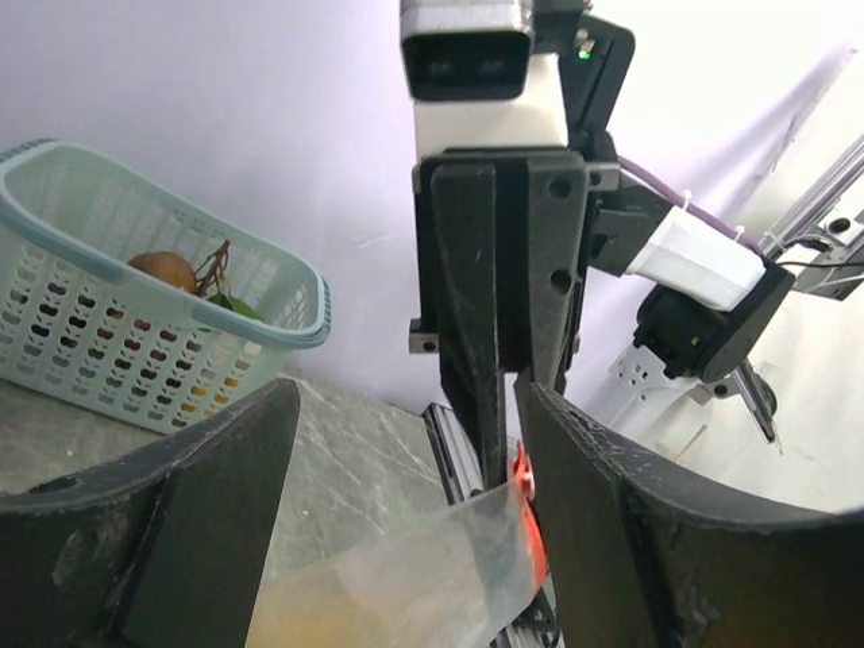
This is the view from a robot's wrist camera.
How far must I push the gripper forward so the fingertips line up with the basket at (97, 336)?
a) 19.0 centimetres
b) 56.5 centimetres
c) 32.8 centimetres
a
Is the basket on the left or right of the gripper as seen in the photo?
a) left
b) right
a
